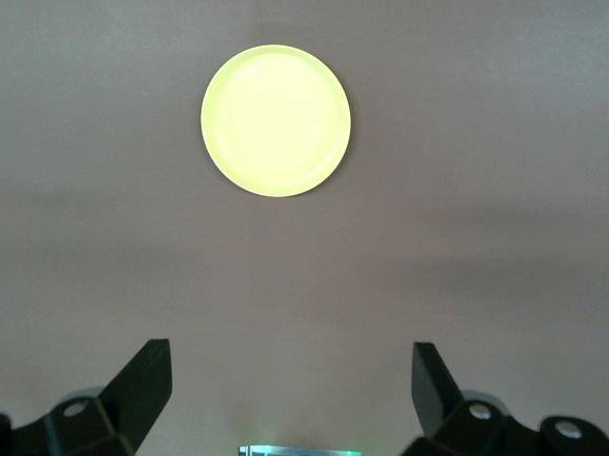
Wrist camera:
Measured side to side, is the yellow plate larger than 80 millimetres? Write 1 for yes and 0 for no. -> 1
